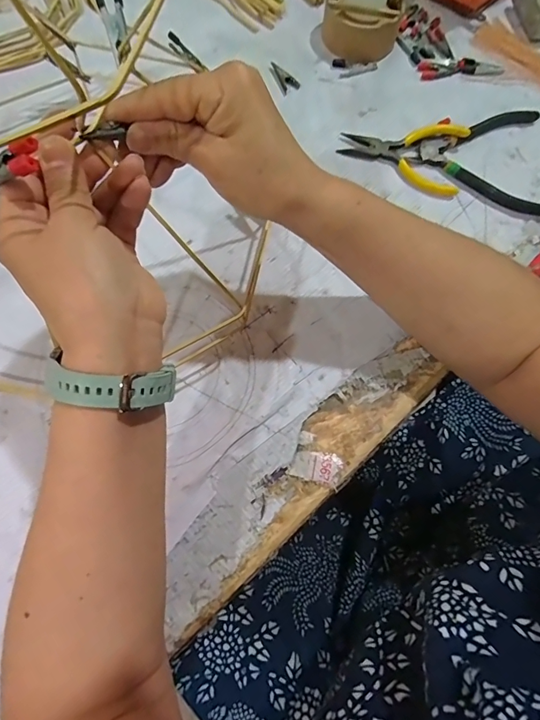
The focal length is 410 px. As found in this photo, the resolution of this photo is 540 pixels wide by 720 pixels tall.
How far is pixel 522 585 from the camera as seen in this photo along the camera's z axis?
24.7 centimetres

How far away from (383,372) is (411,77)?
0.34 meters

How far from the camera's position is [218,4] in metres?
0.46

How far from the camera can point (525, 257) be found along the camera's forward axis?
382 mm

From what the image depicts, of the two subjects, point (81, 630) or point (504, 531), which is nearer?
point (81, 630)

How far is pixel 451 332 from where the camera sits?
0.968ft

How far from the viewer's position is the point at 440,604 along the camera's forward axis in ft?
0.80

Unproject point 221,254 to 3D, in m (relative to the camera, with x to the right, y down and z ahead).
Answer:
(-0.045, -0.098, 0.380)

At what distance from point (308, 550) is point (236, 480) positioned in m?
0.19

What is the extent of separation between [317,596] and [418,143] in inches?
18.54

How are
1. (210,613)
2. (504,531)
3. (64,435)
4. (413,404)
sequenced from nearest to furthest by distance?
(64,435)
(210,613)
(413,404)
(504,531)

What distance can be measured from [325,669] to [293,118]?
54.5cm

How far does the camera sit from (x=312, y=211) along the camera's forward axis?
0.815ft

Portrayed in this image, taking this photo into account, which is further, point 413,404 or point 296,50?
point 296,50

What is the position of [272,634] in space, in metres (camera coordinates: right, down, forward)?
(0.003, 0.257, 0.383)

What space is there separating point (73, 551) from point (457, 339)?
0.28 meters

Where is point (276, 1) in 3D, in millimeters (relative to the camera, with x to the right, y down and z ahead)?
(7, -408, 465)

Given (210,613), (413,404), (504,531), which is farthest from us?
(504,531)

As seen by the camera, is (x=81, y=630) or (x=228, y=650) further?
(x=228, y=650)

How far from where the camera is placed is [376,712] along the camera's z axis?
22.3 centimetres

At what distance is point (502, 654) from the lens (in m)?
0.21

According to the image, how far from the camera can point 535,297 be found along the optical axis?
0.28 metres

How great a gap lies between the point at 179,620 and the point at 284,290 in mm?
272
